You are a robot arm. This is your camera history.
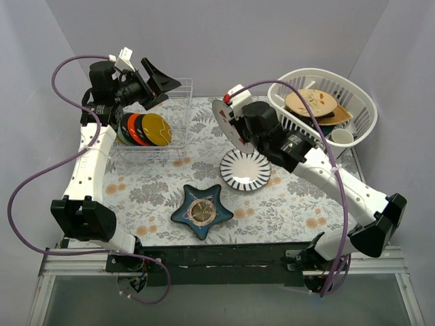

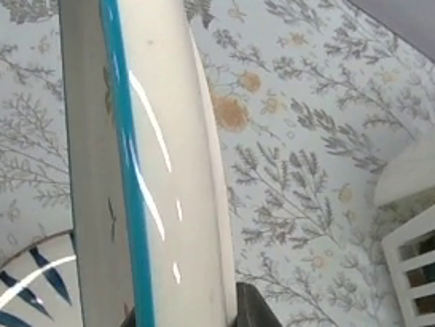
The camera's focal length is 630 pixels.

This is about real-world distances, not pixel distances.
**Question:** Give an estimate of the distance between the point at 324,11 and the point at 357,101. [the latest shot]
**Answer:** around 3.6 in

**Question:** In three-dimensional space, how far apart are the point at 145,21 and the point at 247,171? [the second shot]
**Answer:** around 16.7 in

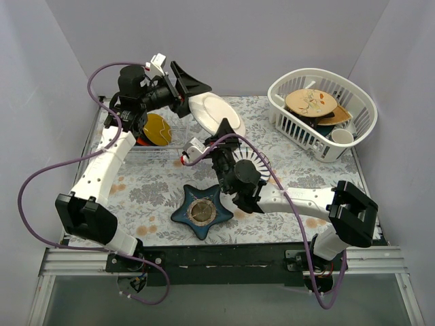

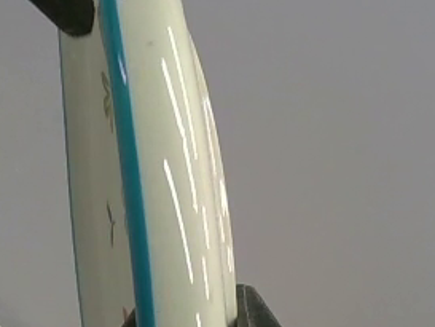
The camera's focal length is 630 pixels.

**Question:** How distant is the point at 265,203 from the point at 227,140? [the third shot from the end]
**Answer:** around 2.3 in

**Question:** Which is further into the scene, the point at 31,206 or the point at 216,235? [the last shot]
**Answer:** the point at 31,206

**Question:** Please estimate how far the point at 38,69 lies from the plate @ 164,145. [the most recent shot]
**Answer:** around 21.0 in

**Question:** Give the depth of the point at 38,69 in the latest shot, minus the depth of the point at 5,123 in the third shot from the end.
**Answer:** 5.2 in

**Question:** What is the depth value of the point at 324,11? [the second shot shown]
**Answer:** around 23.6 in

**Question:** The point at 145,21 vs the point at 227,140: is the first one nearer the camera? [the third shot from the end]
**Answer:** yep

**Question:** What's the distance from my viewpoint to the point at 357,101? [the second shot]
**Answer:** around 22.8 in

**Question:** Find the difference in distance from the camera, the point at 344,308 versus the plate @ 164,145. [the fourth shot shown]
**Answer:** around 25.5 in

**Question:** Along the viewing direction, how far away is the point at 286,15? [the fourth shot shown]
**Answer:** around 23.5 in

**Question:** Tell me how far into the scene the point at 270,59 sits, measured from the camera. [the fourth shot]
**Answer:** around 24.0 in

